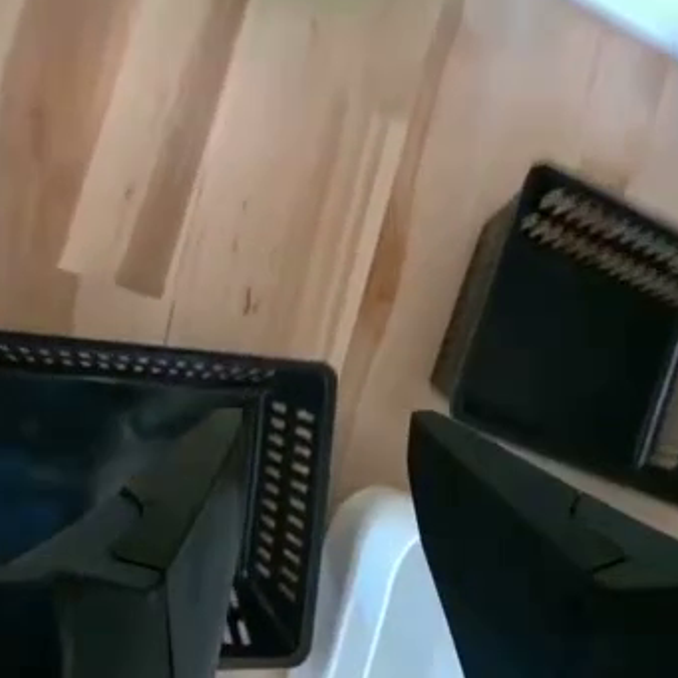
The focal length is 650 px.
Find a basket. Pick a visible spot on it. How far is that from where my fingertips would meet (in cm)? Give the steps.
Where the fingertips would meet: at (339, 442), depth ~ 11.0 cm
Basket: at (599, 344), depth ~ 32.9 cm
Ahead = object depth - fingertip depth = 32.9 - 11.0 = 21.9 cm
Right of the fingertips ~ 15.4 cm
Down from the fingertips ~ -1.1 cm
Distance = sqrt(ahead**2 + right**2 + down**2) = sqrt(21.9**2 + 15.4**2 + (-1.1)**2) = 26.8 cm
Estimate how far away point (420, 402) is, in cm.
30.9
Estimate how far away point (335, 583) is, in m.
0.275
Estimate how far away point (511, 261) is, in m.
0.316
